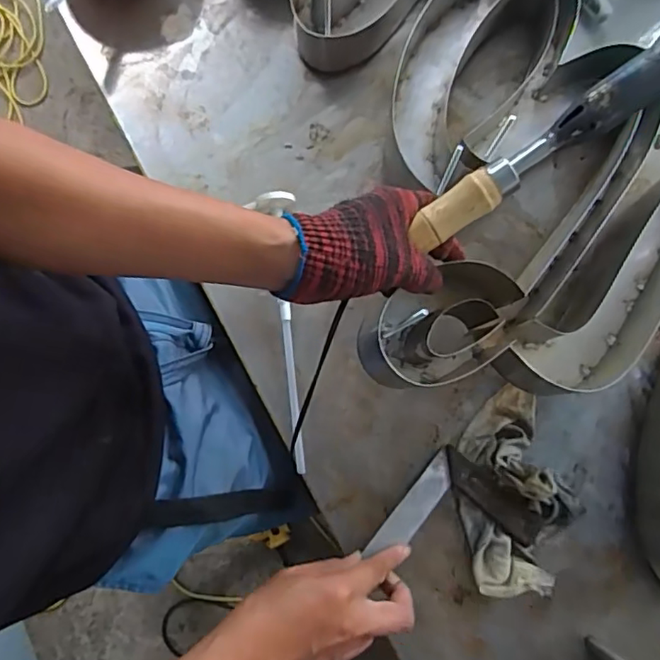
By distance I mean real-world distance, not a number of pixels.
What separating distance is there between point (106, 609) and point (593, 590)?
107.4 centimetres

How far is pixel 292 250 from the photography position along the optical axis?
0.369 m

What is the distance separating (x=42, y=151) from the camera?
0.339m

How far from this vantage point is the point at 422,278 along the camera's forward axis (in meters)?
0.404

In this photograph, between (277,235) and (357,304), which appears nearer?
(277,235)

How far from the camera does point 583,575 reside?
51.1cm

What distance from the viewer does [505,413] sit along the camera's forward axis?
0.535m

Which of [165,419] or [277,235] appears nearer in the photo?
[277,235]

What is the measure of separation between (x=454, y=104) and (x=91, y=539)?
0.545m

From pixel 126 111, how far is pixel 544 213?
1.511 feet

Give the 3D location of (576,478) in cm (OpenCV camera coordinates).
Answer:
(23.3, 14.0, 52.9)

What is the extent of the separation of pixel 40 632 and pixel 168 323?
104.4cm

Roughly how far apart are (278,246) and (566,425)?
1.160 ft

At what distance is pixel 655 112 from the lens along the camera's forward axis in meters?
0.508

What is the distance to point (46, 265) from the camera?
1.197 feet

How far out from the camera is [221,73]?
0.613m

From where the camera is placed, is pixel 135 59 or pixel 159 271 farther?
pixel 135 59

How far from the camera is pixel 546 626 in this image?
0.508 metres

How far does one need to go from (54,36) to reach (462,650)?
5.461ft

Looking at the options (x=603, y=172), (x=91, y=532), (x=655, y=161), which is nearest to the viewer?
(x=91, y=532)

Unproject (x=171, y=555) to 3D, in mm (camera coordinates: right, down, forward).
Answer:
(-138, 196, 487)

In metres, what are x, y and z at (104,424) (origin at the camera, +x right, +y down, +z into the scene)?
(-0.166, 0.070, 0.412)

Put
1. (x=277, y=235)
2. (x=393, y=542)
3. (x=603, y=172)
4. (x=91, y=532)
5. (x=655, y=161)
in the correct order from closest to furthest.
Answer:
(x=277, y=235), (x=91, y=532), (x=393, y=542), (x=603, y=172), (x=655, y=161)
